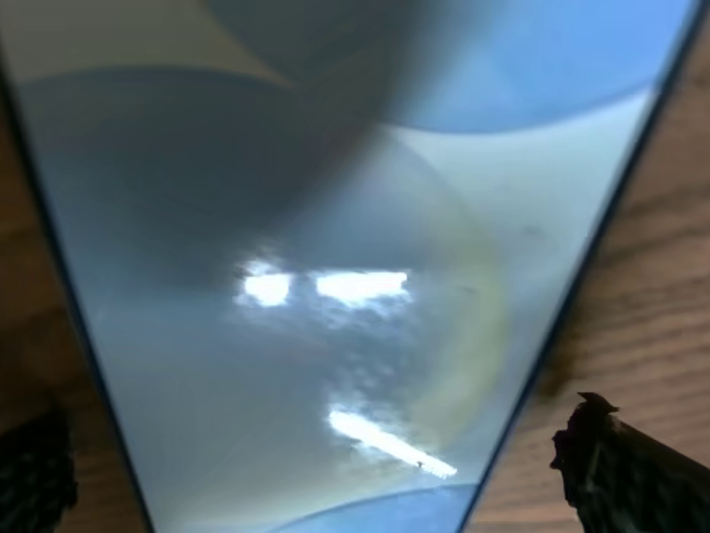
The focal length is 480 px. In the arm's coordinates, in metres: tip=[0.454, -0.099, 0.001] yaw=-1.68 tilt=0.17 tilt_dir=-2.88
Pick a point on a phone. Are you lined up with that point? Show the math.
Phone: pixel (327, 169)
Spot straight below the gripper: (299, 433)
Gap right in the picture: about 0.004 m
Gap up in the picture: about 0.056 m
Picture right, in the arm's axes = (cos(yaw), sin(yaw)) = (cos(-1.68), sin(-1.68)) = (-0.109, -0.994)
Picture up, in the arm's axes = (-sin(yaw), cos(yaw)) = (0.994, -0.109)
Move = gap right * picture right + gap up * picture up = 0.004 * (-0.109, -0.994) + 0.056 * (0.994, -0.109) = (0.055, -0.010) m
Goal = tip + move = (0.454, -0.099) + (0.055, -0.010) = (0.509, -0.109) m
Distance to move = sqrt(0.055^2 + (-0.010)^2) = 0.056 m
Lined up (within 0.02 m)? 0.056 >= 0.02, so no
